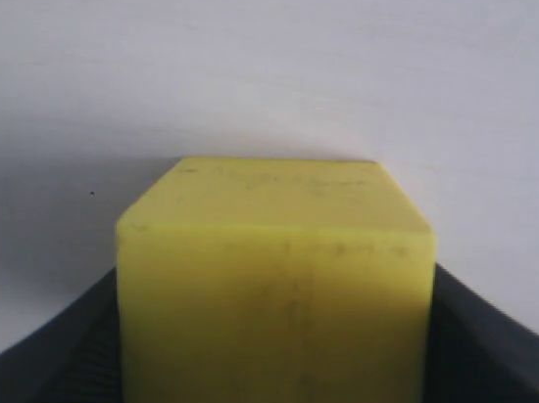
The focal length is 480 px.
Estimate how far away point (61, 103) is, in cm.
15.4
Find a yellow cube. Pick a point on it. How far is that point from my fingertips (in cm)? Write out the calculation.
Where the fingertips would meet: at (272, 292), depth ~ 12.0 cm
Yellow cube: at (275, 278), depth ~ 8.7 cm
Ahead = object depth - fingertip depth = 8.7 - 12.0 = -3.3 cm
Right of the fingertips ~ 0.0 cm
Down from the fingertips ~ -1.2 cm
Straight-line distance = sqrt(ahead**2 + right**2 + down**2) = sqrt((-3.3)**2 + 0.0**2 + (-1.2)**2) = 3.5 cm
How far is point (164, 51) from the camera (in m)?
0.148
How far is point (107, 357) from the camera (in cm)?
8.6
